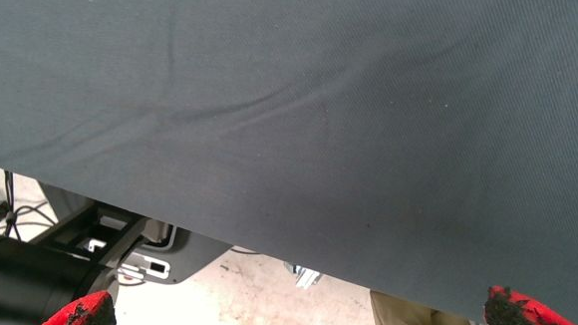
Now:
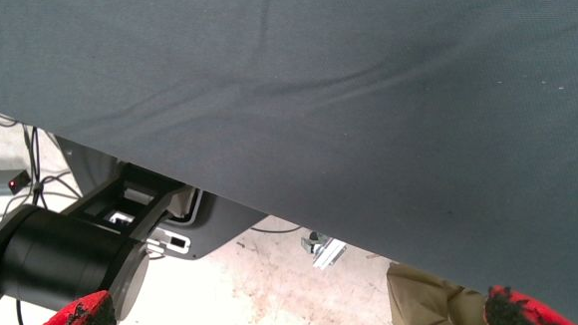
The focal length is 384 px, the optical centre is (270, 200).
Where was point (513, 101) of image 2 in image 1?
[407, 118]
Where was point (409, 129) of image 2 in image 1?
[316, 147]
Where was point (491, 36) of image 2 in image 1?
[377, 61]
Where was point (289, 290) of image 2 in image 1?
[275, 312]
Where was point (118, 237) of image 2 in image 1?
[85, 264]
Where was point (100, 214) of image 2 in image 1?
[72, 242]
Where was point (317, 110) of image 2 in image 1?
[230, 133]
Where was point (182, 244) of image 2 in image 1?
[162, 269]
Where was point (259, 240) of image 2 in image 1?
[242, 262]
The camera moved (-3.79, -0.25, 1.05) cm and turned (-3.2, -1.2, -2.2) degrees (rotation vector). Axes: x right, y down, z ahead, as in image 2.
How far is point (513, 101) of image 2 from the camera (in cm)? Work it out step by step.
In image 1: (407, 118)
Lens distortion: small
With the camera's turn undone = (407, 118) rotated by (3.2, 1.2, 2.2) degrees = (422, 100)
Parallax in x = 422 − 513 = -91 px
Pixels from centre = 422 − 270 = 152 px
Depth = (focal length × move right − pixels from centre × move ahead) / parallax = (384 × (-3.79) − 152 × 1.05) / (-91) = (-1455.36 − 159.6) / (-91) = -1614.96 / (-91) = 17.7 cm
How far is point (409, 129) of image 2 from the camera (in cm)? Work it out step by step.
In image 1: (316, 147)
Lens distortion: small
With the camera's turn undone = (316, 147) rotated by (3.2, 1.2, 2.2) degrees = (327, 127)
Parallax in x = 327 − 409 = -82 px
Pixels from centre = 327 − 270 = 57 px
Depth = (focal length × move right − pixels from centre × move ahead) / parallax = (384 × (-3.79) − 57 × 1.05) / (-82) = (-1455.36 − 59.85) / (-82) = -1515.21 / (-82) = 18.5 cm
